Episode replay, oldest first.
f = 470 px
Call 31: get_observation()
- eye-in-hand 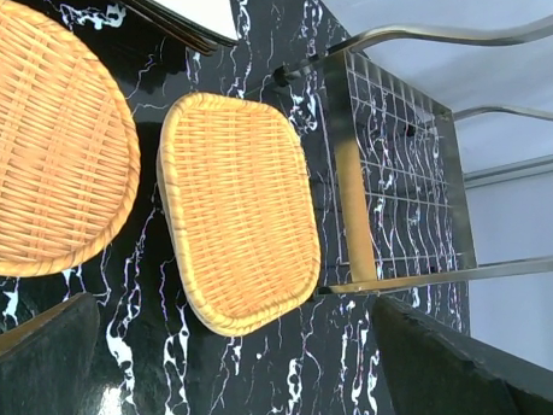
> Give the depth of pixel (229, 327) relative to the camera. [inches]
about 14.8 inches
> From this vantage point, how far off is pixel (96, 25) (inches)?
about 14.8 inches
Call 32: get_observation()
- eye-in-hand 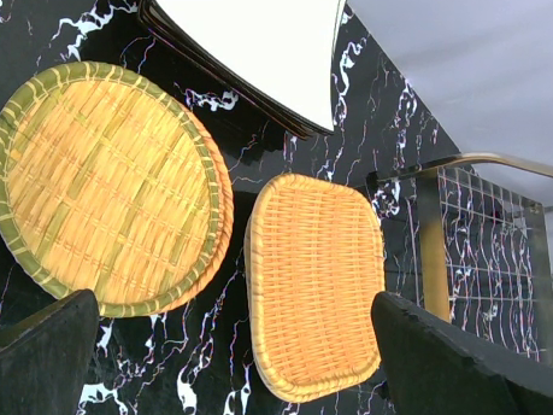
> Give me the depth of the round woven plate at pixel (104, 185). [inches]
about 12.9 inches
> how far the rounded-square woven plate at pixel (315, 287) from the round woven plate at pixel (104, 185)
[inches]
about 9.2 inches
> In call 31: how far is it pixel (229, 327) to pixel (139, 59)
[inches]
about 9.5 inches
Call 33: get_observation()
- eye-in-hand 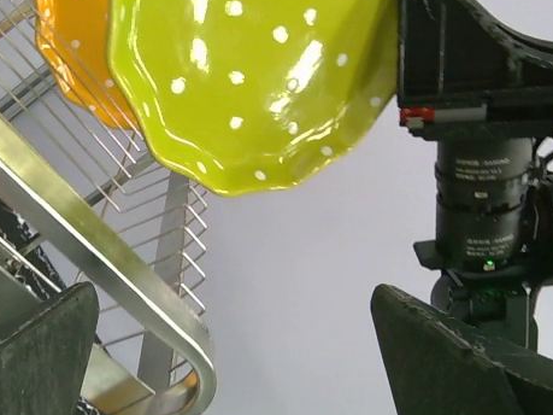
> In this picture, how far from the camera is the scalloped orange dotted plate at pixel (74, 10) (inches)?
about 16.7 inches
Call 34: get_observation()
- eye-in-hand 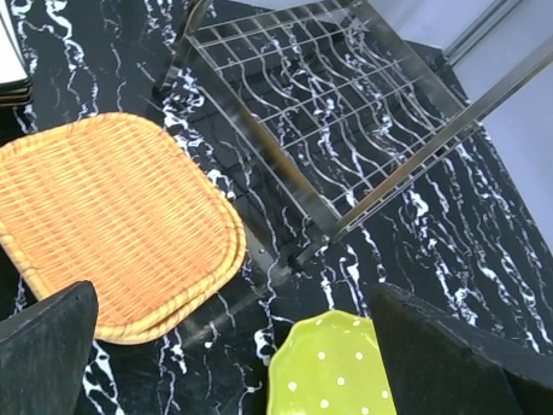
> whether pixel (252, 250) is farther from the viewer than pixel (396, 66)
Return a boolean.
false
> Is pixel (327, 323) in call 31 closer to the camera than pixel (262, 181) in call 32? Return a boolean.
false
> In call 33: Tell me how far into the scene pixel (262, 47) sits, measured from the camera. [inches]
about 10.0 inches
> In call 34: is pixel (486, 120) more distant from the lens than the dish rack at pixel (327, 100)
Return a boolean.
true
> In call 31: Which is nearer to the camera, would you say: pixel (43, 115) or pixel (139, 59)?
pixel (43, 115)
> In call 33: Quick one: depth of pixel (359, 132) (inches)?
about 12.1 inches
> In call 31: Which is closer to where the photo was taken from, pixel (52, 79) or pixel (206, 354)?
pixel (52, 79)
